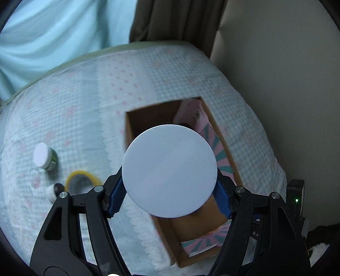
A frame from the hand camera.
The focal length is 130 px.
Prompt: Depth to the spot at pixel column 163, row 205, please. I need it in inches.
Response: 3.0 inches.

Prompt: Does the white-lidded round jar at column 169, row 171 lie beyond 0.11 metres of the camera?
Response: No.

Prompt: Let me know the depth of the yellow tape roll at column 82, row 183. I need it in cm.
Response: 25.2 centimetres.

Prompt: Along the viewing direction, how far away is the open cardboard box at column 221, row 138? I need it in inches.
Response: 9.6 inches.

